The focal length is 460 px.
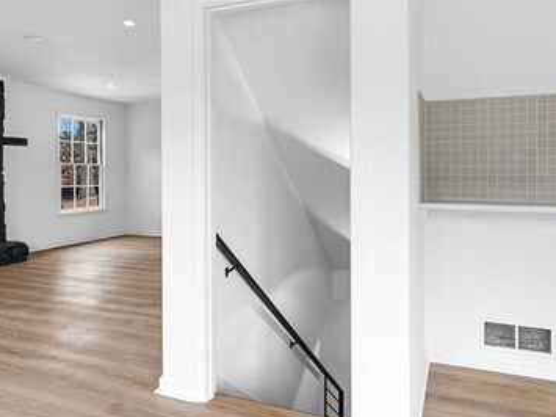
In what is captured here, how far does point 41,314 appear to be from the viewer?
164 inches

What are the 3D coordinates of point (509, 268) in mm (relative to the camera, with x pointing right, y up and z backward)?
(1422, -364, -2859)

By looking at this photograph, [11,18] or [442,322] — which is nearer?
[442,322]

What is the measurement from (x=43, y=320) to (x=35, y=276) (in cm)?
196

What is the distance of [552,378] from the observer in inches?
110

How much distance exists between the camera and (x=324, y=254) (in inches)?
212

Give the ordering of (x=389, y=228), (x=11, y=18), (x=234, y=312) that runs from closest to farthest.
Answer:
1. (x=389, y=228)
2. (x=234, y=312)
3. (x=11, y=18)

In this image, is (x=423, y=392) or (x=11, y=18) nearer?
(x=423, y=392)

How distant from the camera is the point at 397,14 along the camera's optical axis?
199 centimetres

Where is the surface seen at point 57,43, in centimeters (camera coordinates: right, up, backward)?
(-238, 179, -483)

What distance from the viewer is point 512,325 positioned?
2874 millimetres

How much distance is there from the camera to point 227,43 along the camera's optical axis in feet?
9.25

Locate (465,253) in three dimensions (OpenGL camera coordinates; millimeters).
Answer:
(1198, -278, -2962)

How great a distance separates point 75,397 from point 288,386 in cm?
213

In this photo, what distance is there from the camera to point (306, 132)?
11.6 feet

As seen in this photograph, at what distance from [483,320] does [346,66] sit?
6.01ft

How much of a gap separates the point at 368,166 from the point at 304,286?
292 centimetres

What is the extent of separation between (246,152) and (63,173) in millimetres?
5936

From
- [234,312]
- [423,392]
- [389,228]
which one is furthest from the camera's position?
[234,312]

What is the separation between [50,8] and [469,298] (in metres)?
3.94

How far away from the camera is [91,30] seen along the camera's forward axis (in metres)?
4.39

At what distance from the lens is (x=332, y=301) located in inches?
226

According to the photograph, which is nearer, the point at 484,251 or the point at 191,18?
the point at 191,18
